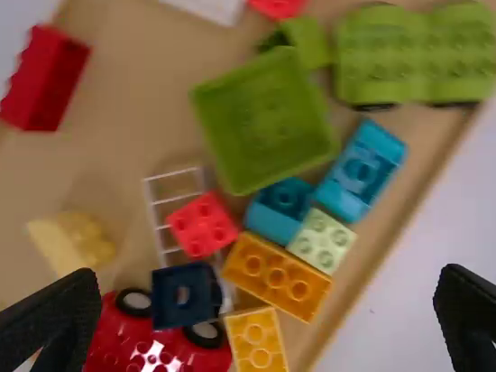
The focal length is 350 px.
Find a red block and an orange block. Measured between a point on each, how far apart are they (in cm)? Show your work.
Red block: at (44, 78), depth ≈ 21.0 cm
Orange block: at (277, 276), depth ≈ 22.0 cm
Difference in the image plane ≈ 18.6 cm
Depth difference = 22.0 − 21.0 = 1.0 cm
Total distance = √(difference in the image plane² + depth difference²) = √(18.6² + 1.0²) = 18.6 cm
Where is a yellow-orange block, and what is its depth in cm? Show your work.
Pixel: (256, 341)
Edge pixels: (231, 348), (281, 338)
Size in the image = √((281 − 231)² + (348 − 338)²) = 51 px
Real size ≈ 3.3 cm
Depth = focal length × real size / size in the image = 350 × 3.3 / 51 = 22.6 cm
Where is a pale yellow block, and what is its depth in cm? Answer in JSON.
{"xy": [68, 243], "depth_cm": 21.5}
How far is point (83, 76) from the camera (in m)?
0.241
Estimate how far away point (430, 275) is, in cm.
23.9
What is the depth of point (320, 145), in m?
0.195
